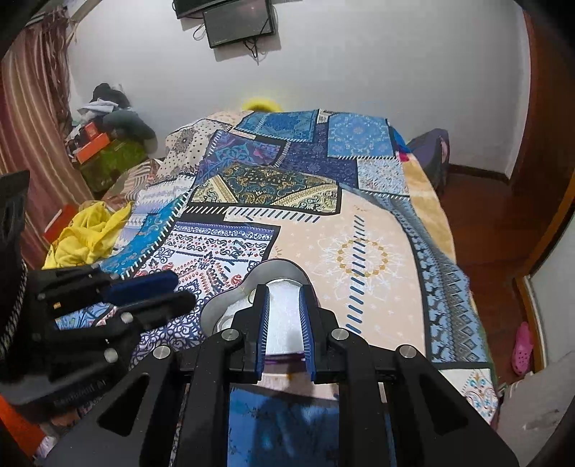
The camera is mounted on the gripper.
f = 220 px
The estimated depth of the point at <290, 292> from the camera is 7.6 in.
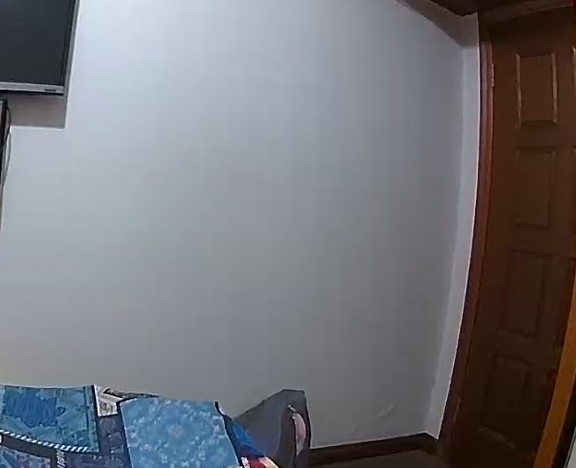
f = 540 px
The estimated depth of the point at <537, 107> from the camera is 80.9 in.
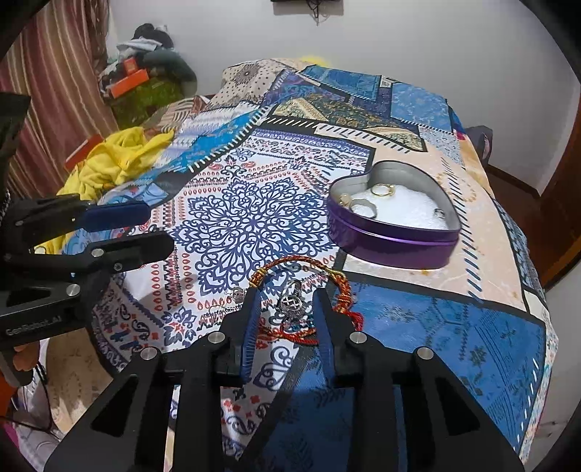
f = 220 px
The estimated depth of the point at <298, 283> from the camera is 5.7 in.
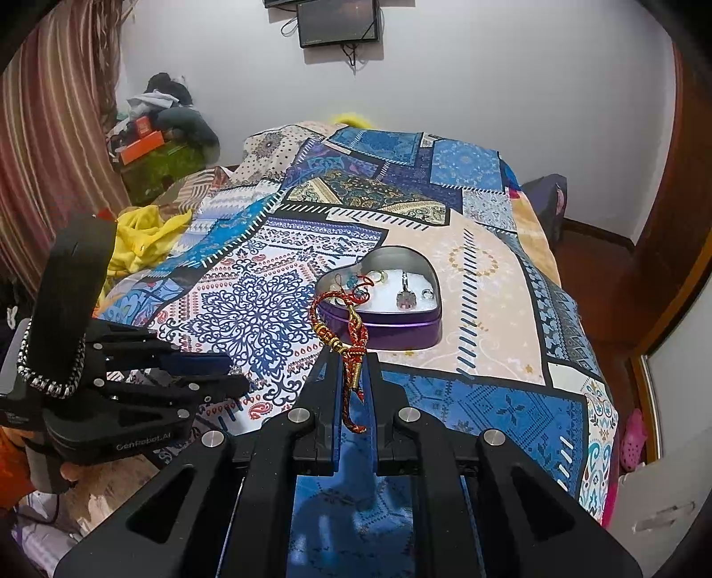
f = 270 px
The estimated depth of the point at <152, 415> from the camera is 4.2 in.
